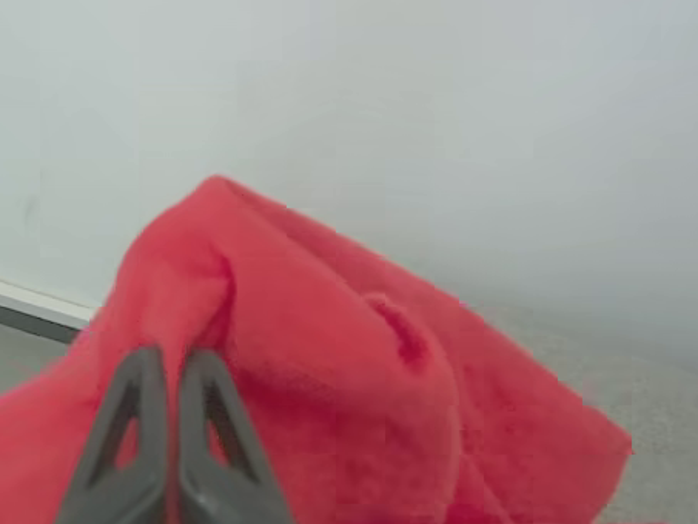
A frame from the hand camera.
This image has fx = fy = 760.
Does pixel (199,93) sit beyond the 49 inches mark from the camera?
[1] Yes [2] No
Answer: 2
What's farther from the viewpoint: pixel (530,76) or pixel (438,227)?
[1] pixel (438,227) [2] pixel (530,76)
Answer: 1
Quick one: depth of pixel (100,198)?
[1] 43.5 inches [2] 22.9 inches
Answer: 2
What's the z-distance of pixel (6,313) from the camera?
[1] 47.9 inches [2] 17.9 inches [3] 29.3 inches
Answer: 3
